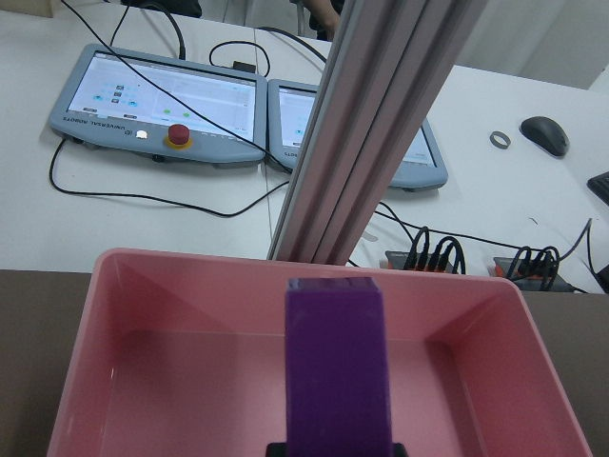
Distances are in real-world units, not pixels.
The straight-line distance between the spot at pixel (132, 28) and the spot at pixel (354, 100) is 29.5 inches.
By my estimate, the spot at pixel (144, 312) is 13.7 inches from the camera.
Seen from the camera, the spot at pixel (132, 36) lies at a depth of 32.1 inches.
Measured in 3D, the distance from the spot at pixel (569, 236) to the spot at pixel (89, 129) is 30.8 inches.
